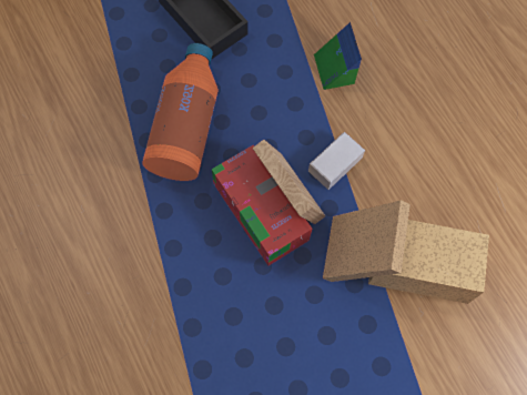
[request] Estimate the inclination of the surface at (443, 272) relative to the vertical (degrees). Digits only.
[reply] 90
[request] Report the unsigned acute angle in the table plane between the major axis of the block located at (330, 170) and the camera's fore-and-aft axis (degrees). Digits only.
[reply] 42
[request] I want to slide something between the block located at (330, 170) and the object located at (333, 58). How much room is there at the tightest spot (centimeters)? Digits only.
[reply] 7
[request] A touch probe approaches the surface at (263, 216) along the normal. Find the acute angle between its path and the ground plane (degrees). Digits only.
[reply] 90
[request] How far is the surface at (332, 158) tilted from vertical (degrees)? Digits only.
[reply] 90
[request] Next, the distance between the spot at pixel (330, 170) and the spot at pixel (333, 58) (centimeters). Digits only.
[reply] 14
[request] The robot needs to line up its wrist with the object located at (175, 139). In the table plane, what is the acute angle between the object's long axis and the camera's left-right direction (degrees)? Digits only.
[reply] 79
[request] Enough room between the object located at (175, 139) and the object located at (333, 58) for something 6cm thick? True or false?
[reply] true
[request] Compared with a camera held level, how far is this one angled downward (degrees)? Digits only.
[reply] 70
